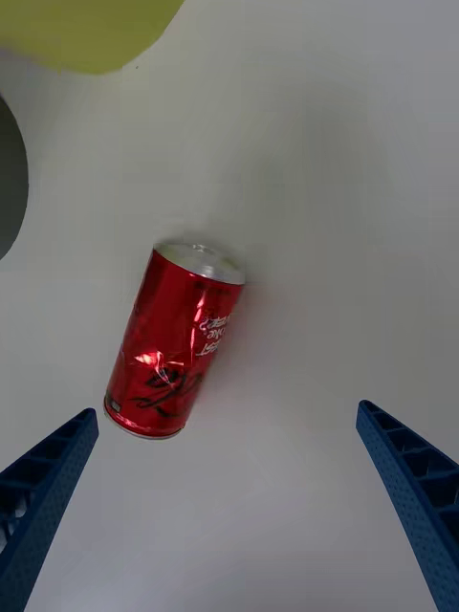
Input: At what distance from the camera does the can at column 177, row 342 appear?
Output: 19.0 cm
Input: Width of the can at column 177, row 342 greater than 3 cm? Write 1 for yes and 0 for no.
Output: 1
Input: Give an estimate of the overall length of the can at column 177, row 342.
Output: 11.6 cm
